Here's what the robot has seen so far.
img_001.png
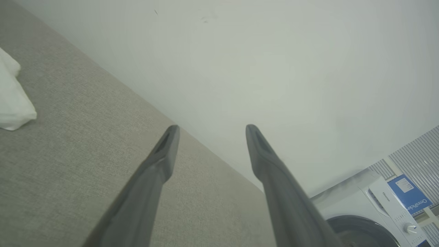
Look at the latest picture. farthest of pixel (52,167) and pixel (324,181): Pixel (324,181)
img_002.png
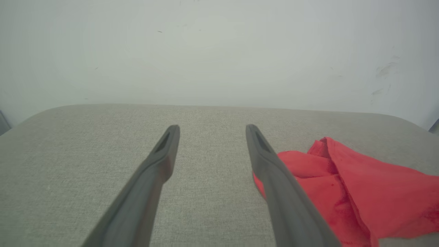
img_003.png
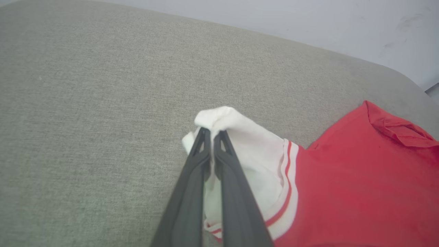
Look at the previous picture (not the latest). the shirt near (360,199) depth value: 19.1 cm
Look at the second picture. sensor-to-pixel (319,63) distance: 58.2 cm
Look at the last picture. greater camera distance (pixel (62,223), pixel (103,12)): Pixel (103,12)
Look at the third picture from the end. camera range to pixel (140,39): 49.9 cm
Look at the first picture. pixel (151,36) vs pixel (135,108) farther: Pixel (151,36)
